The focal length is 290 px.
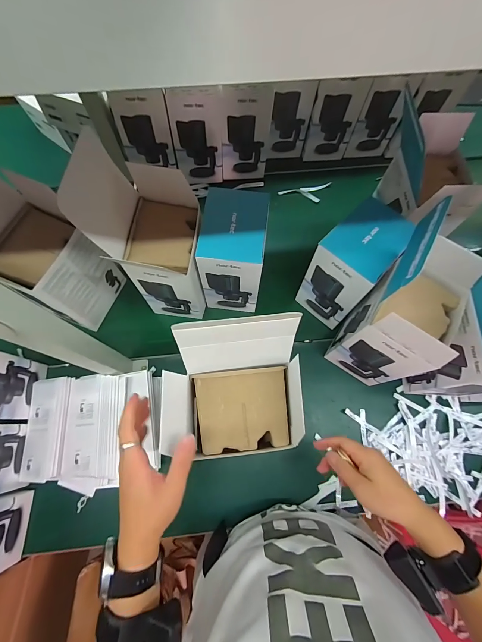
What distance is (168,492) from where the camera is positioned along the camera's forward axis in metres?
0.314

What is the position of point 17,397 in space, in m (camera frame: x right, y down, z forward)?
(-0.428, 0.146, 0.556)

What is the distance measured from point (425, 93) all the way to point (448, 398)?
2.322ft

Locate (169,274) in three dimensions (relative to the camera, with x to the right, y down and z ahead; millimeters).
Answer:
(-119, -78, 488)

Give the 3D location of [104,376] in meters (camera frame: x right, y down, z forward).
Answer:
(-0.271, 0.110, 0.577)

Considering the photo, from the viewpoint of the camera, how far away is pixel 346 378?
65.2cm

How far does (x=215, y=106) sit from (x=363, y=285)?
1.632 ft

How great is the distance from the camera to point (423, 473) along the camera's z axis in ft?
1.901

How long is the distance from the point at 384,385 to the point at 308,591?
447 mm

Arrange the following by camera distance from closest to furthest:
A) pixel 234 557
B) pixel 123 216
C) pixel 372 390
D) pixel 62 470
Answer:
pixel 234 557, pixel 123 216, pixel 62 470, pixel 372 390

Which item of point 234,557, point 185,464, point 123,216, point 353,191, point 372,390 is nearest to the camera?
point 185,464

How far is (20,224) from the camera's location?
20.06 inches

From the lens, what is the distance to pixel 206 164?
0.760 m

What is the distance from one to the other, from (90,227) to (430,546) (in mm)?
596

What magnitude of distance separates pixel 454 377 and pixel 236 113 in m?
0.682

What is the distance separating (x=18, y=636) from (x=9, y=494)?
63.7 cm

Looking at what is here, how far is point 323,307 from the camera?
63.6cm

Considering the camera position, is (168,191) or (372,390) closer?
(168,191)

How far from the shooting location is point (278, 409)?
1.355ft

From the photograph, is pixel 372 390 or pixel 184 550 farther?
pixel 184 550

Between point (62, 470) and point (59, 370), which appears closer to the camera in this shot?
point (62, 470)

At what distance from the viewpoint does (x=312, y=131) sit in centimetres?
76.7

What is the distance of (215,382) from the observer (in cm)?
41.8
